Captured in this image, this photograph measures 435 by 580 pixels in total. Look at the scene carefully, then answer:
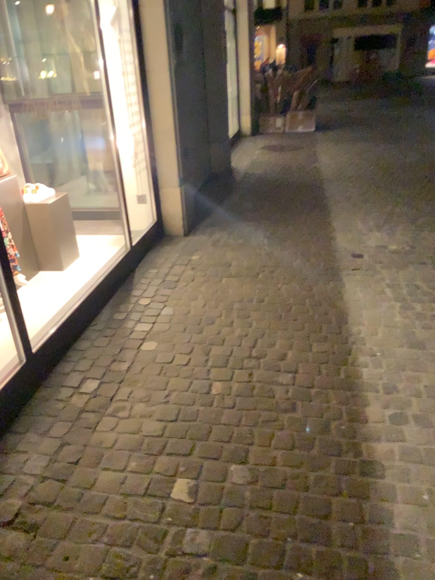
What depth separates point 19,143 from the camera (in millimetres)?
4349

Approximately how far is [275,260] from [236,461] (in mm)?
2023

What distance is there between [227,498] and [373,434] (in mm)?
662

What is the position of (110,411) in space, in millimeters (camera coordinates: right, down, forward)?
(-471, 534, 2138)

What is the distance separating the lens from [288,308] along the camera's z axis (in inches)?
116

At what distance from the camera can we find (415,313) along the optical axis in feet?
9.27

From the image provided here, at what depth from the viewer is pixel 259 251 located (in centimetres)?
382

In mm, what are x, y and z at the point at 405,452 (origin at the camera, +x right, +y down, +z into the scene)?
(717, 620, 1855)

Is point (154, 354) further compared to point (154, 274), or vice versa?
point (154, 274)

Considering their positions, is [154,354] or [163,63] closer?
[154,354]

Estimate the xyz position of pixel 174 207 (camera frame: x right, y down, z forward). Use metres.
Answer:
(-0.37, -0.70, 4.14)

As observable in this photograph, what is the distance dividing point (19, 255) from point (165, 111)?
1.63 m

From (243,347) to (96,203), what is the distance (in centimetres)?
278

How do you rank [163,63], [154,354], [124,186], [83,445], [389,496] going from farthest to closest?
[163,63] > [124,186] > [154,354] > [83,445] > [389,496]

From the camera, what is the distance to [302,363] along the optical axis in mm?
2421

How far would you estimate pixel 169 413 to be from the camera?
211 centimetres

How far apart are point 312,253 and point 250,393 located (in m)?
1.77

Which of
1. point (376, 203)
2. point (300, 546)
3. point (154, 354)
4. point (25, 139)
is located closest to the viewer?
point (300, 546)

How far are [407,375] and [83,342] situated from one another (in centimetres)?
167

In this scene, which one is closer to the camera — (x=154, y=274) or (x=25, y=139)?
(x=154, y=274)

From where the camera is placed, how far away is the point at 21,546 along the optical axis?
1.56 metres

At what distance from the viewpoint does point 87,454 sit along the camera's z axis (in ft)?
6.25

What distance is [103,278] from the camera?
3.21 metres
